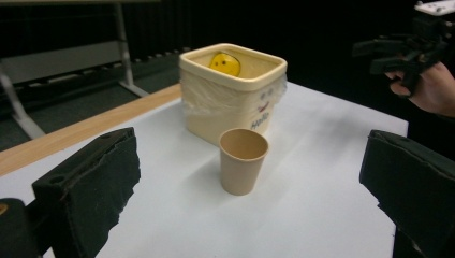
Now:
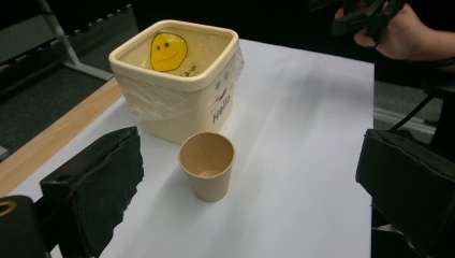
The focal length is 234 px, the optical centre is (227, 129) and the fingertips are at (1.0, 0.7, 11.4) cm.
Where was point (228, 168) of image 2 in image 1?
[261, 157]
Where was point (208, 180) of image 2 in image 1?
[241, 162]
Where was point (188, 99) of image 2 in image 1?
[236, 98]
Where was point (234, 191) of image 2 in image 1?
[258, 192]
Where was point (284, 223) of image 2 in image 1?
[302, 228]
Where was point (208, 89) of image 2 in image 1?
[255, 94]
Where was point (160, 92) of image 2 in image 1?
[214, 90]
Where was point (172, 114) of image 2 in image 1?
[218, 111]
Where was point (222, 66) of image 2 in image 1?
[270, 79]
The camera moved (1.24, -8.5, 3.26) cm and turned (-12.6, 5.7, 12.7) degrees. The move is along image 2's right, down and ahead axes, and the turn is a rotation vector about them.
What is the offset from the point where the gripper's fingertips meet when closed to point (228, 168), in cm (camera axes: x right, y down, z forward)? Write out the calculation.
In image 1: (261, 157)
Lens distortion: small
With the camera's turn undone = (261, 157) rotated by (12.6, -5.7, -12.7) degrees = (237, 100)
Parallax in y = 100 - 168 = -68 px
Pixels from centre = 100 - 129 = -29 px
Depth = (focal length * move down - pixels from centre * move ahead) / parallax = (234 * (-8.5) - (-29) * 3.26) / (-68) = (-1989 - (-94.54)) / (-68) = -1894.46 / (-68) = 27.9 cm
Right of the camera = (x - centre x) * depth / focal length = (228 - 227) * 27.9 / 234 = 0.1 cm
Down from the camera = (y - centre y) * depth / focal length = (168 - 129) * 27.9 / 234 = 4.6 cm
Offset = (right, down, depth) - fingertips = (0.1, 4.6, 27.9) - (1.0, 0.7, 11.4) = (-0.9, 3.9, 16.5) cm
Between the fingers? no
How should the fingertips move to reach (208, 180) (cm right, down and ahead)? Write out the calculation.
In image 1: (241, 162)
Lens distortion: small
With the camera's turn undone = (241, 162) rotated by (12.6, -5.7, -12.7) degrees = (219, 109)
Parallax in y = 109 - 180 = -71 px
Pixels from centre = 109 - 129 = -20 px
Depth = (focal length * move down - pixels from centre * move ahead) / parallax = (234 * (-8.5) - (-20) * 3.26) / (-71) = (-1989 - (-65.2)) / (-71) = -1923.8 / (-71) = 27.1 cm
Right of the camera = (x - centre x) * depth / focal length = (208 - 227) * 27.1 / 234 = -2.2 cm
Down from the camera = (y - centre y) * depth / focal length = (180 - 129) * 27.1 / 234 = 5.9 cm
Offset = (right, down, depth) - fingertips = (-2.2, 5.9, 27.1) - (1.0, 0.7, 11.4) = (-3.2, 5.2, 15.7) cm
Between the fingers? no
